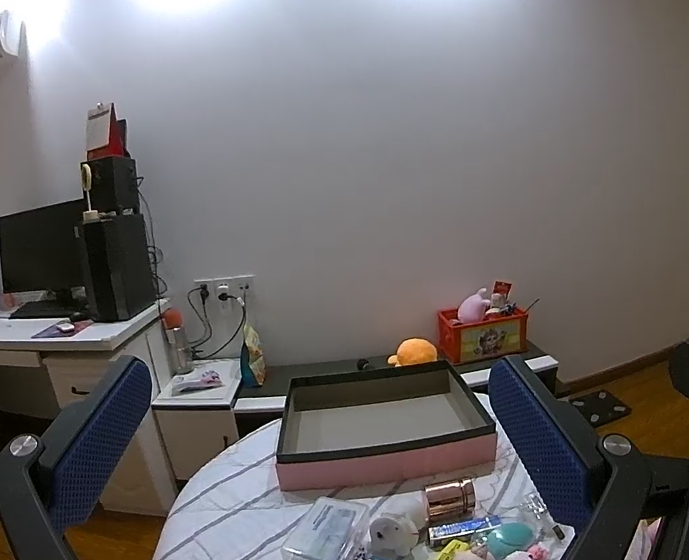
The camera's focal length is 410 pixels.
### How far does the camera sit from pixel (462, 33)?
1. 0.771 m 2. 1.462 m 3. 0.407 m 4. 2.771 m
2

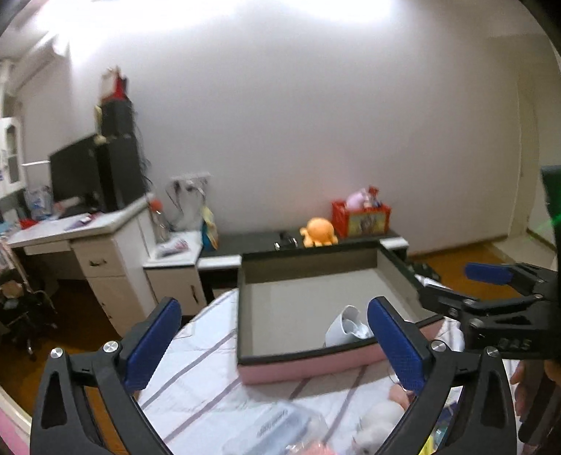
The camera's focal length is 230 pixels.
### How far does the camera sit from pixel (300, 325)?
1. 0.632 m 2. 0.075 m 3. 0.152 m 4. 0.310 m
4

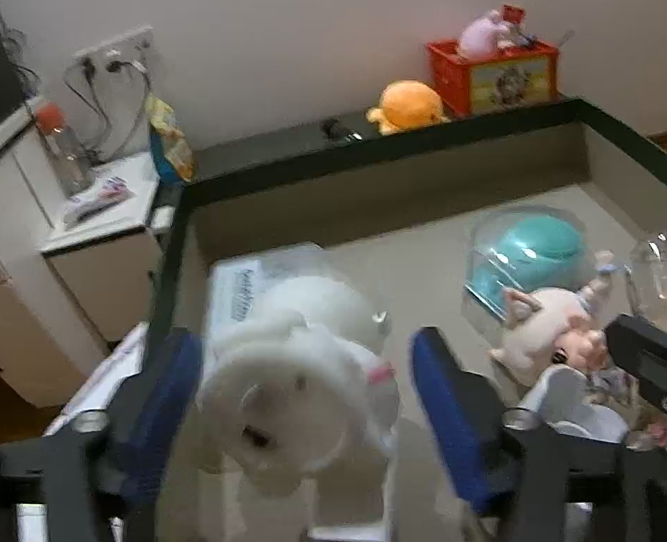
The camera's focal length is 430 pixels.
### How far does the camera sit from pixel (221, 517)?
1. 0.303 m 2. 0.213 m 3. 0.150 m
3

